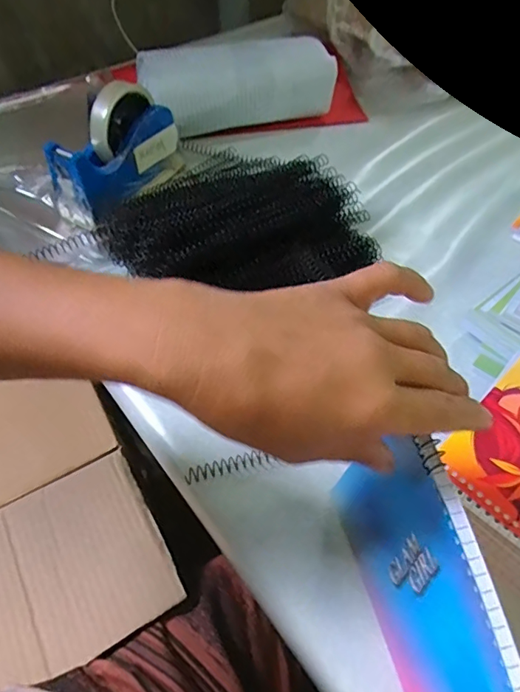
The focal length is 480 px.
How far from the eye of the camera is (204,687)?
378 mm

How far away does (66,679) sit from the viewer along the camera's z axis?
37.2cm

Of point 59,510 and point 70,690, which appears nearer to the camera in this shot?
point 70,690

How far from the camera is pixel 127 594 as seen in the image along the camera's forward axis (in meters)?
0.430

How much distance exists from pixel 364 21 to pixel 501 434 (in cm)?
68.7

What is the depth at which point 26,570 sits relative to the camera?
44.7cm

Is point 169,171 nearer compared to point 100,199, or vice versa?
point 100,199

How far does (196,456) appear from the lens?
371 mm

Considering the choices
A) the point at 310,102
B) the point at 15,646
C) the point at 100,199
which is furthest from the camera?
the point at 310,102

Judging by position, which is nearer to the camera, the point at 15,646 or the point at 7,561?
the point at 15,646

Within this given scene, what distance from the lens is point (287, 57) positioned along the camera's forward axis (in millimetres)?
620

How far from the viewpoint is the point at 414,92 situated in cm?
70.7

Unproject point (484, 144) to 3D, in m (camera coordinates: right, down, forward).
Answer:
(0.298, -0.269, 0.641)

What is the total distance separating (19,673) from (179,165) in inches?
21.41

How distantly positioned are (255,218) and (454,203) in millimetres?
281

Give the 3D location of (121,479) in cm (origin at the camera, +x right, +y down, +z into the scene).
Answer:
(-14.3, 13.8, 49.7)

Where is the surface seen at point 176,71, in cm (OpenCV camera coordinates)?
(-10.4, -34.1, 59.7)

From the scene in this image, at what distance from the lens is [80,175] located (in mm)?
500

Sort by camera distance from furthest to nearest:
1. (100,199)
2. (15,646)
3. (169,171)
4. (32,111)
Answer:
(32,111), (169,171), (100,199), (15,646)

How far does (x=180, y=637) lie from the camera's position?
0.410 m

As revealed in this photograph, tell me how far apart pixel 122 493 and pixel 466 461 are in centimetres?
33.1

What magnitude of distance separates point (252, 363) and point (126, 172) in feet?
1.446

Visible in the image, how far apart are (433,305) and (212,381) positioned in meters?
0.360
